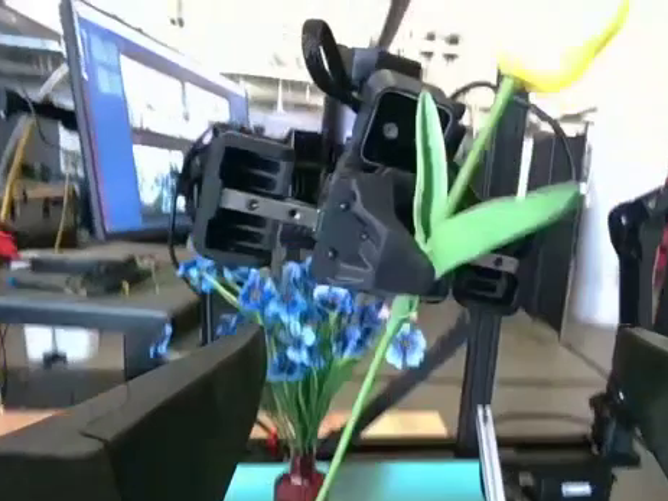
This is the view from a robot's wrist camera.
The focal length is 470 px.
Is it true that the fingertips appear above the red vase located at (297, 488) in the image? yes
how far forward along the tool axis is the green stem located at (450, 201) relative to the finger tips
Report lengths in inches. 5.1 inches
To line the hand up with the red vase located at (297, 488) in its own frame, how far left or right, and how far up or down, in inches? 4.6 inches to the left, then 12.6 inches down
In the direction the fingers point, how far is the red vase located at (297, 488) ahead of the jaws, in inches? 10.7 inches
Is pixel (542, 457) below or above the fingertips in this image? below
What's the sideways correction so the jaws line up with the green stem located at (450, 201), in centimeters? 1.3 centimeters to the right
